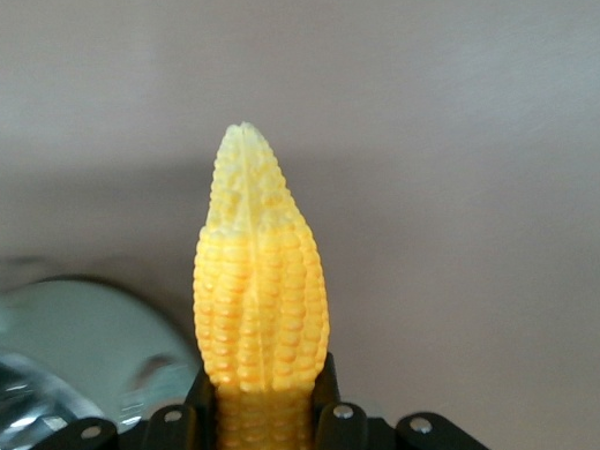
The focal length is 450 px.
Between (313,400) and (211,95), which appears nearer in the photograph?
(313,400)

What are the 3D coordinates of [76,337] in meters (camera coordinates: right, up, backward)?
(-0.161, -0.081, -0.323)

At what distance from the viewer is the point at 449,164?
0.34 m

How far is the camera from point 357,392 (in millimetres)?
397

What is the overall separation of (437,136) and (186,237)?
0.738ft

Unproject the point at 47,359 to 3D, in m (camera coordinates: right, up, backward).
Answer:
(-0.167, -0.089, -0.296)

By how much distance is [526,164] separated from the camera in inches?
13.03

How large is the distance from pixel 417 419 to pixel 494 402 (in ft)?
1.03

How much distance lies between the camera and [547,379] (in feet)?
1.20

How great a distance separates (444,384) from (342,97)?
0.25 meters

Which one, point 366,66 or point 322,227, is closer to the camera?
point 366,66

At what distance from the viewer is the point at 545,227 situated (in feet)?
1.11

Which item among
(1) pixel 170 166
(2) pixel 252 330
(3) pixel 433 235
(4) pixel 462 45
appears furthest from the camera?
(1) pixel 170 166

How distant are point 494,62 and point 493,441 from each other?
311mm

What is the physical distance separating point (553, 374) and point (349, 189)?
22.4 cm

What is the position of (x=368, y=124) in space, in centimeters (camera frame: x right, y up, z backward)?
(5.3, 7.8, -34.3)

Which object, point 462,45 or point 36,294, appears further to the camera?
point 36,294

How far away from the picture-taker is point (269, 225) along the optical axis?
12.9cm

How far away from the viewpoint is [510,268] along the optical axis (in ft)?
1.15

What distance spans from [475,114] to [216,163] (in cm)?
25.5

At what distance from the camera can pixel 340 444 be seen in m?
0.10

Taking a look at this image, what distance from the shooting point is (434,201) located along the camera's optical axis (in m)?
0.35

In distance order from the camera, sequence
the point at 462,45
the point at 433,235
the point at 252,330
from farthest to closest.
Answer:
the point at 433,235
the point at 462,45
the point at 252,330
